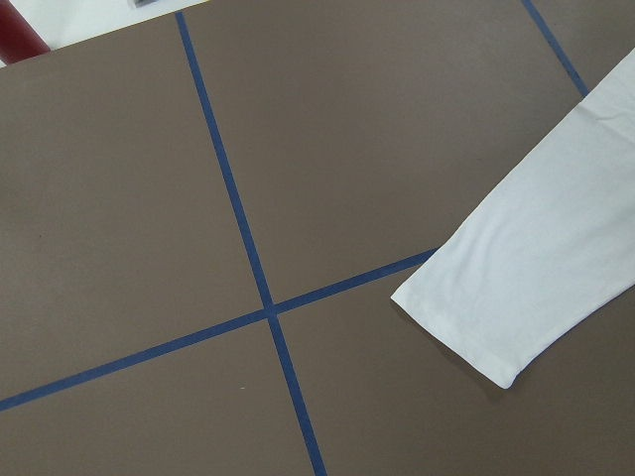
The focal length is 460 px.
Query: What's the distance from my viewpoint to the spot at (410, 39) (cm)? Roughly is fine.
Result: 54 centimetres
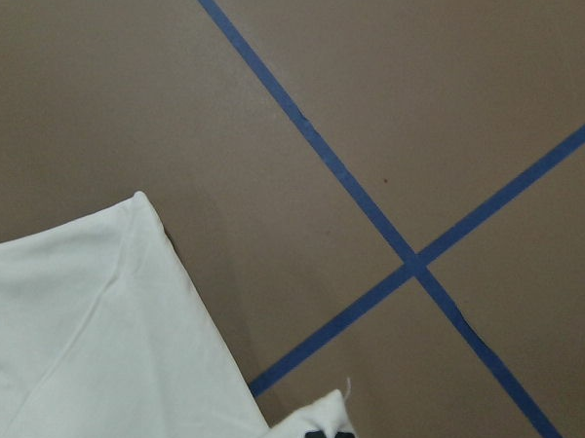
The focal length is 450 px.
Query: What's the distance from my viewpoint to the spot at (209, 49) (cm)? Roughly is fine.
Result: 35 centimetres
